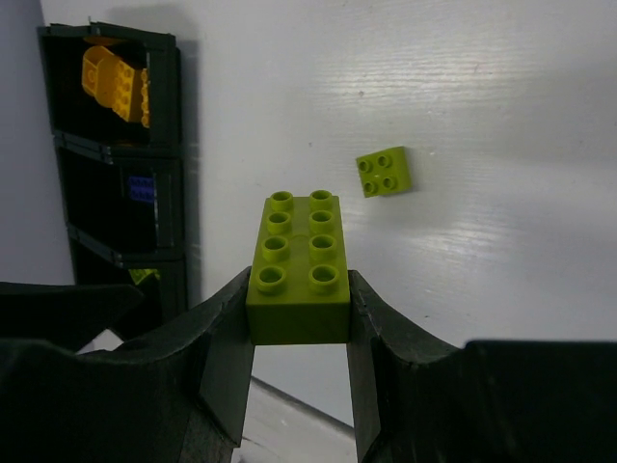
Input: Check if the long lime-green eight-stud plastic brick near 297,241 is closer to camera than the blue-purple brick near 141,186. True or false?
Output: true
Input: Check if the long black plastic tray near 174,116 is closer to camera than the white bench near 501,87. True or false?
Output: false
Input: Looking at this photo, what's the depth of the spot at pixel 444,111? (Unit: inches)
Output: 10.1 inches
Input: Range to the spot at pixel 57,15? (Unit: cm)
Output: 53.9 centimetres
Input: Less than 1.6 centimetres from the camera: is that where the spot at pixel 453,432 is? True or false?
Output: false
